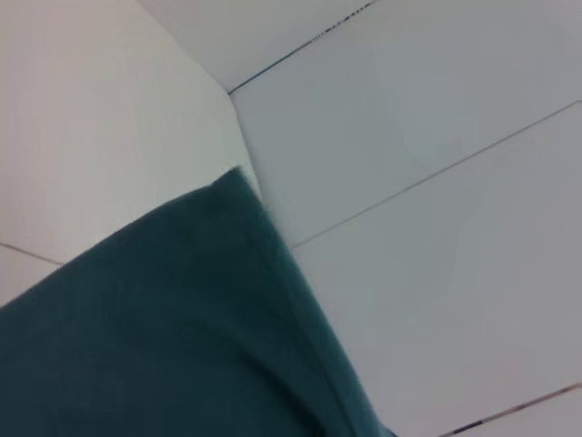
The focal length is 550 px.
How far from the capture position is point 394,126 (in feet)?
3.290

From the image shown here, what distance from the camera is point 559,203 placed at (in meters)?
0.837

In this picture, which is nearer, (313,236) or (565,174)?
(565,174)

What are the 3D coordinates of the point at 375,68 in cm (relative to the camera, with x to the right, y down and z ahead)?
(17.1, -29.2, 105.6)

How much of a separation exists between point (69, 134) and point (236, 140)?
21.07 inches

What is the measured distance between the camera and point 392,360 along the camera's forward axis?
2.912ft

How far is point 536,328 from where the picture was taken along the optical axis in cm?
80.3

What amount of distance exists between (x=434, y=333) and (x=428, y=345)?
0.020 metres

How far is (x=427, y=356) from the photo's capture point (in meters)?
0.863

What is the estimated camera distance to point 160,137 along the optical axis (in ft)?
2.586

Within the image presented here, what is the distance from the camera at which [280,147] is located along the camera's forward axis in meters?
1.110

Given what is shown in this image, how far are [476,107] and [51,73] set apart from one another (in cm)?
66.5

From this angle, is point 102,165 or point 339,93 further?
point 339,93

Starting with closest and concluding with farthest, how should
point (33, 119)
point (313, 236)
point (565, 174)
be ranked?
point (33, 119)
point (565, 174)
point (313, 236)

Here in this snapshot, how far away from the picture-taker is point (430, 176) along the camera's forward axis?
37.13 inches

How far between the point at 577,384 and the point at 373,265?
13.51 inches

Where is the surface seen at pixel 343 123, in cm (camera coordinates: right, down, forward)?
(11.1, -18.9, 105.5)

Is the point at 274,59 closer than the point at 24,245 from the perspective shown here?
No

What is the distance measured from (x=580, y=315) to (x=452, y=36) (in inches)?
20.61

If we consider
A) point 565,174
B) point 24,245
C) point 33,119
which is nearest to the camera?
point 24,245

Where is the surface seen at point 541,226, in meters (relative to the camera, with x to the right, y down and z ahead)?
(0.385, 0.006, 0.839)

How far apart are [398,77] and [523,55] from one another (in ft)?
0.689

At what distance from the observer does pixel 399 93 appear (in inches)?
40.02
